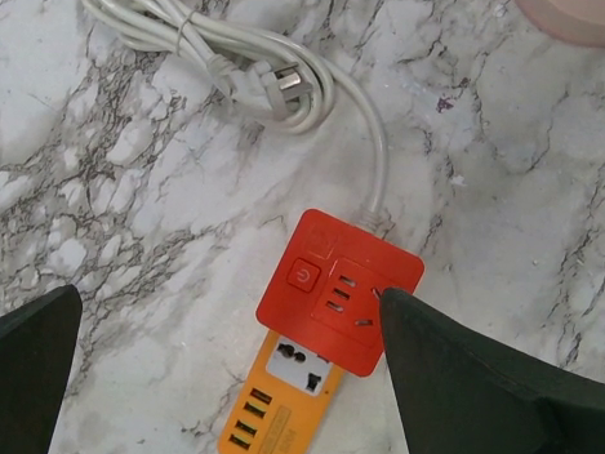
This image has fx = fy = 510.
The red cube socket right of hand? True or false? -> true
Considering only straight-line distance, is the orange USB block near (292, 383) more than 20 cm from the gripper's fingertips? True or false? -> false
Which way in the image, up or down, should the robot move the red cube socket to put it at the orange USB block near (292, 383)? -> down
